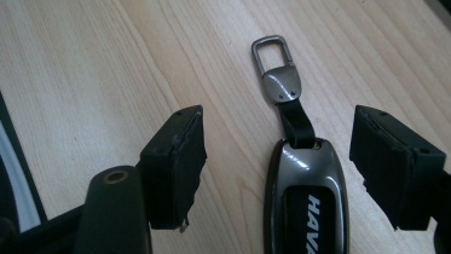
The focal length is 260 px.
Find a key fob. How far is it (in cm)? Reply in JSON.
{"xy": [305, 208], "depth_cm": 12.7}
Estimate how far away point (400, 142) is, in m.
0.073
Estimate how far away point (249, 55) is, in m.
0.160
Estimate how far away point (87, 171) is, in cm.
14.5
